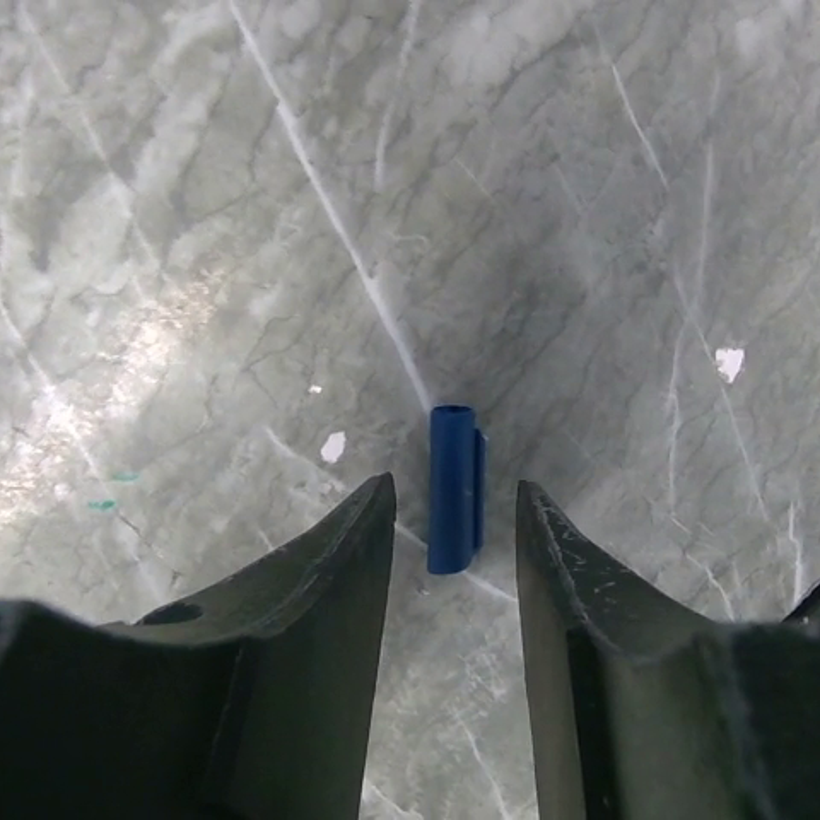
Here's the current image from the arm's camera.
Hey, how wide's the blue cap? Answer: About 0.6 inches.
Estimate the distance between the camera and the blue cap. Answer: Its depth is about 6.5 inches.
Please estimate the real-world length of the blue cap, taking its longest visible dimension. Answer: About 1.7 inches.
